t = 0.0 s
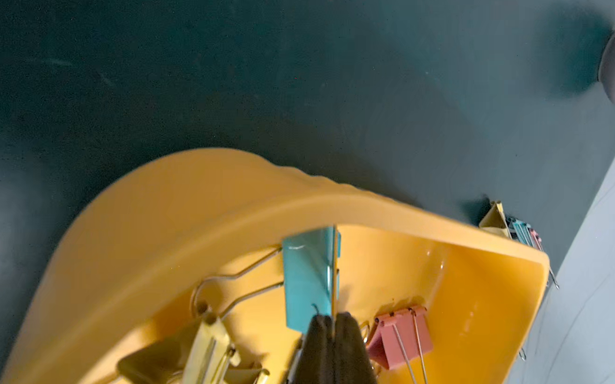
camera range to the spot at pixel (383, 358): 0.205m.
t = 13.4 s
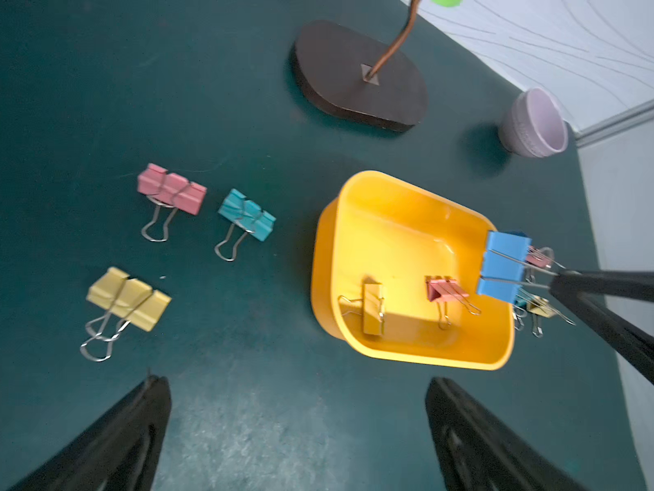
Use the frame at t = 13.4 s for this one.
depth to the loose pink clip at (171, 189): 0.223m.
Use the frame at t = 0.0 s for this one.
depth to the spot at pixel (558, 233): 0.409m.
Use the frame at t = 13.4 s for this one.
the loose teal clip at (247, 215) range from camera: 0.250m.
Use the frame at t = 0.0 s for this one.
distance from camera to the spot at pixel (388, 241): 0.180m.
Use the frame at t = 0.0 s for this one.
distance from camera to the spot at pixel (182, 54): 0.092m.
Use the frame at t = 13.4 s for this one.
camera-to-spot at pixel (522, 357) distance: 0.440m.
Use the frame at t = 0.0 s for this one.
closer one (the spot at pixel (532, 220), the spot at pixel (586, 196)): The spot at pixel (532, 220).
